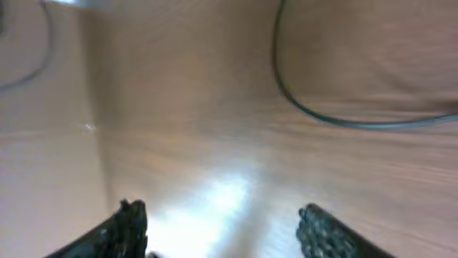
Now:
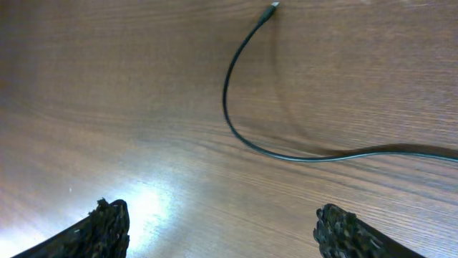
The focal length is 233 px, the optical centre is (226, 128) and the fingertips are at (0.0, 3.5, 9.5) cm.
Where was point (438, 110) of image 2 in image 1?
out of view
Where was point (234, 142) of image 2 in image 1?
[302, 118]
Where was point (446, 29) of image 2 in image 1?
out of view
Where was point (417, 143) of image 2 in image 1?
out of view
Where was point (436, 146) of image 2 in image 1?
out of view
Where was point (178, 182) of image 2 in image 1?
[248, 173]
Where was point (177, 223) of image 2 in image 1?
[251, 217]
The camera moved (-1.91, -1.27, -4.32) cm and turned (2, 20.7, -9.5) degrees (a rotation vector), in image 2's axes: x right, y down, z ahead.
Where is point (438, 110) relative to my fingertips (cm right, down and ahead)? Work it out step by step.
In image 1: out of view, so can't triangulate
Depth by eye ≈ 19.1 cm
Right of the camera = (x − centre x) × depth / focal length = (438 − 226) × 19.1 / 233 = 17.4 cm
Down from the camera = (y − centre y) × depth / focal length = (110 − 128) × 19.1 / 233 = -1.5 cm
Offset = (right, down, depth) − fingertips = (17.4, -1.5, 19.1) − (0.0, 3.5, 9.5) = (17.4, -5.0, 9.6) cm
Is that point where the fingertips would close? no
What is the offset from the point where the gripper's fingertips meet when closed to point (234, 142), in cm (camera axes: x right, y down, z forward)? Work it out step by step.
In image 1: (302, 118)
Lens distortion: small
With the camera's turn undone = (302, 118) rotated by (-2, -20.7, 9.5) degrees = (216, 132)
Disparity in x = 216 − 234 = -18 px
Pixels from centre = 216 − 226 = -10 px
Depth = (focal length × move right − pixels from centre × move ahead) / disparity = (233 × (-1.91) − (-10) × (-4.32)) / (-18) = (-445.03 − 43.2) / (-18) = -488.23 / (-18) = 27.1 cm
Right of the camera = (x − centre x) × depth / focal length = (234 − 226) × 27.1 / 233 = 0.9 cm
Down from the camera = (y − centre y) × depth / focal length = (142 − 128) × 27.1 / 233 = 1.6 cm
Offset = (right, down, depth) − fingertips = (0.9, 1.6, 27.1) − (0.0, 3.5, 9.5) = (0.9, -1.9, 17.6) cm
Is that point where the fingertips would close? no
